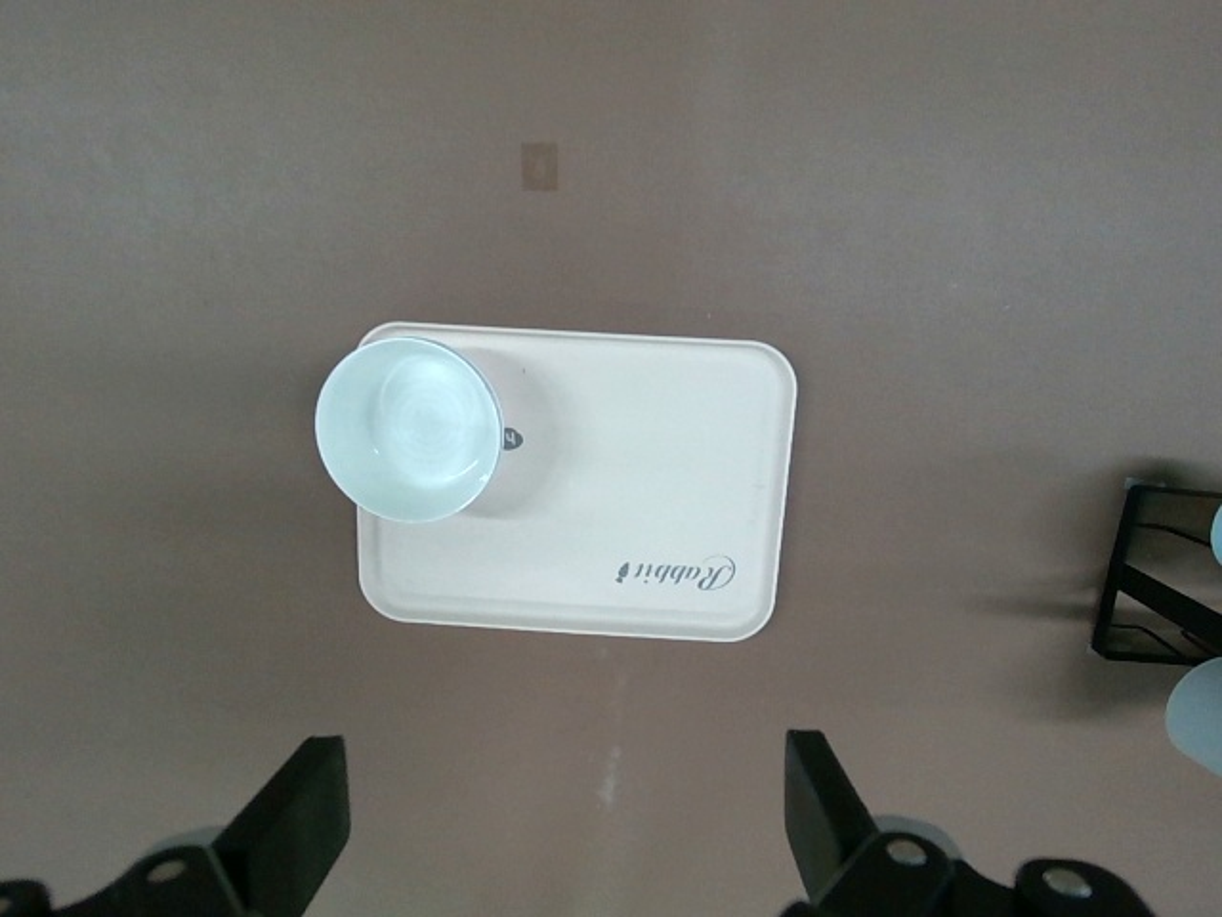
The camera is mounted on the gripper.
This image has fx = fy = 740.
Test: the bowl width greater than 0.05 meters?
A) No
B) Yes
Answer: B)
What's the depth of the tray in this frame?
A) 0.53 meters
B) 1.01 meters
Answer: A)
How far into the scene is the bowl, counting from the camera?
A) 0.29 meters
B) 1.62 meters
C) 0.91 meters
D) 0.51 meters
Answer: D)
